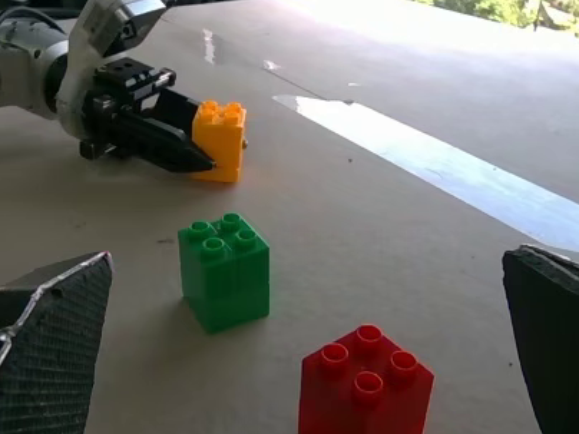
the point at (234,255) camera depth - 245 millimeters.
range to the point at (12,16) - 390 millimeters.
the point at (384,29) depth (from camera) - 734 millimeters.
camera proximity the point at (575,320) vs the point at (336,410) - The point at (575,320).
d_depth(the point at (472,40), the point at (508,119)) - 214 millimeters.
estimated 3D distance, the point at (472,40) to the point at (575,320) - 675 millimeters.
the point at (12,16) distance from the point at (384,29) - 481 millimeters.
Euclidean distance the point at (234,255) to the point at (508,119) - 322 millimeters.
